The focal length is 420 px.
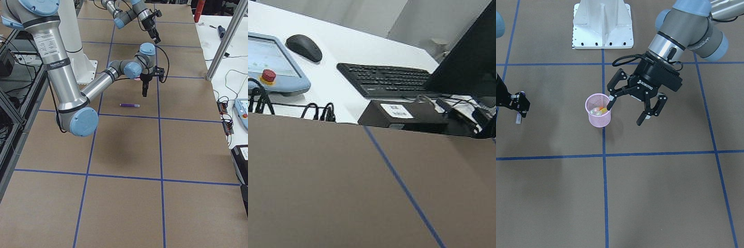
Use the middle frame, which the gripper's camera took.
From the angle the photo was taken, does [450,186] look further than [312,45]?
No

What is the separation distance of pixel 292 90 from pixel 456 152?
14.11 inches

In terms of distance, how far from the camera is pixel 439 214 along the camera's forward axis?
66.9 centimetres

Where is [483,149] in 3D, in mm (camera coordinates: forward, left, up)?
(935, -238, -55)

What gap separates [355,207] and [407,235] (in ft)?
0.275

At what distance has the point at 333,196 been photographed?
0.570 meters

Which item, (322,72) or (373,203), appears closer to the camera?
(373,203)

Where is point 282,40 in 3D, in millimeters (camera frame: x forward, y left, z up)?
(1062, 228, 213)

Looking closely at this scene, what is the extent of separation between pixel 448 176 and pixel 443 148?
0.270 feet

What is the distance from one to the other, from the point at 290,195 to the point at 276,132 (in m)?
0.118

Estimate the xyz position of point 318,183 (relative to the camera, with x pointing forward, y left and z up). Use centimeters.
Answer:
(57.3, 7.3, -8.3)

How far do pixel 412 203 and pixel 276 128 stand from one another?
0.782ft

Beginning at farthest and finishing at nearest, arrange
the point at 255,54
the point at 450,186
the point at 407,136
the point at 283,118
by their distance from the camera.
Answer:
the point at 255,54, the point at 407,136, the point at 450,186, the point at 283,118

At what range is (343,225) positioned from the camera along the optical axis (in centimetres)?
53.8

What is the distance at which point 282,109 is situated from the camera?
32.50 inches

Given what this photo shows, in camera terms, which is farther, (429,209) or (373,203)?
(429,209)

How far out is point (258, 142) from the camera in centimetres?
57.0

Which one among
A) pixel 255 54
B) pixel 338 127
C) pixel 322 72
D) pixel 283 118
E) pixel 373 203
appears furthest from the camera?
pixel 322 72

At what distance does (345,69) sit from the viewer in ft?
3.597

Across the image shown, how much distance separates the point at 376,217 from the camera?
1.919 ft

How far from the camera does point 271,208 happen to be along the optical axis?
19.39 inches

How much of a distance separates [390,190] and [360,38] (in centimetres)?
79.1

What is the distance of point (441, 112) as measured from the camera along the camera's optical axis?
1.111 m
